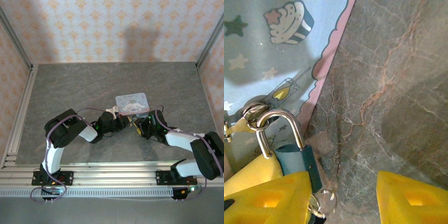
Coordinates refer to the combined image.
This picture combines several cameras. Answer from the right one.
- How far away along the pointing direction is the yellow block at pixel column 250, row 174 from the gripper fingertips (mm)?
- I'd say 10 mm.
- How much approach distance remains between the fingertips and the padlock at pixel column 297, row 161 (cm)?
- 1.2 cm more.
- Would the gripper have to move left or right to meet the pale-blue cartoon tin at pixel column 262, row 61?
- I'd say left.
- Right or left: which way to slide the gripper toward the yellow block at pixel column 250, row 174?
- My answer: left.
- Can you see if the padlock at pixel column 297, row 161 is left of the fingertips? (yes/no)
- yes
